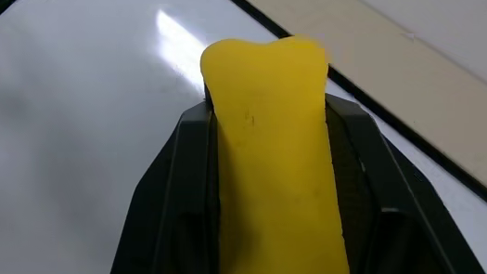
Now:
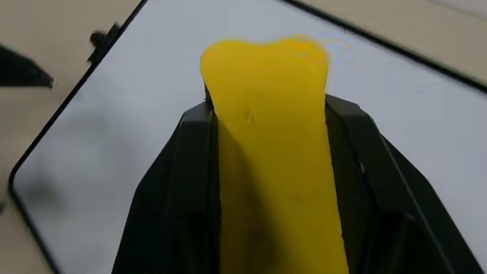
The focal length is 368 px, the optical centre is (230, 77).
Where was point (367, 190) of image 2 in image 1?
on the gripper
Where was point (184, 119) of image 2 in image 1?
on the gripper
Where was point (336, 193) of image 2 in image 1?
on the gripper
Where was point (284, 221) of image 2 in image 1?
moved
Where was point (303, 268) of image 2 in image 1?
moved
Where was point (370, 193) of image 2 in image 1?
on the gripper
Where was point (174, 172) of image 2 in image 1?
on the gripper
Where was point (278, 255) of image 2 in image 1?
moved
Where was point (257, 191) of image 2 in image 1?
moved
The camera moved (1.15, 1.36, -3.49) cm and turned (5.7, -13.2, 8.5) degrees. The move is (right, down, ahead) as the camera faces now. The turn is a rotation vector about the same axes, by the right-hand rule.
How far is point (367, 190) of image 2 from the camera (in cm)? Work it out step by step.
In image 1: it moves with the camera, so can't triangulate
Depth ~ 6.5 cm
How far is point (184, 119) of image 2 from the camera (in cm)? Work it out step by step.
In image 1: it moves with the camera, so can't triangulate
Depth ~ 8.7 cm
